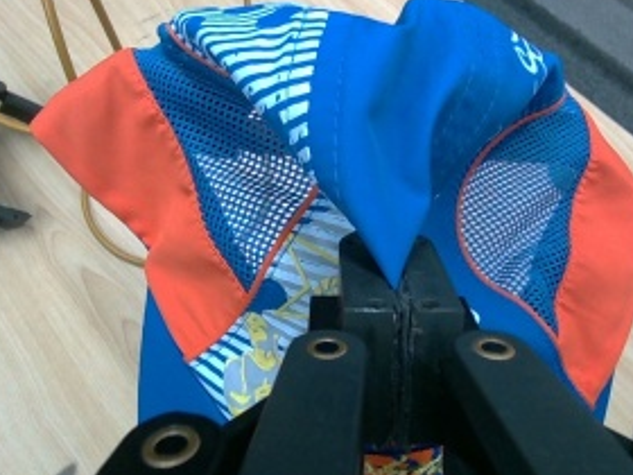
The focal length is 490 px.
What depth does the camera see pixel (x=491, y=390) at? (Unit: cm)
Approximately 6.1cm.
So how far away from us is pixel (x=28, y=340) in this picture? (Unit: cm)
Approximately 36.9cm.
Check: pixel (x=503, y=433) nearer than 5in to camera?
Yes.
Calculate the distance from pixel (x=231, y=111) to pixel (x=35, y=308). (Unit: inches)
Approximately 12.8in.
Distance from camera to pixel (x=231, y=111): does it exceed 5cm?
Yes.
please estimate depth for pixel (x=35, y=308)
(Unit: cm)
Approximately 37.8cm.
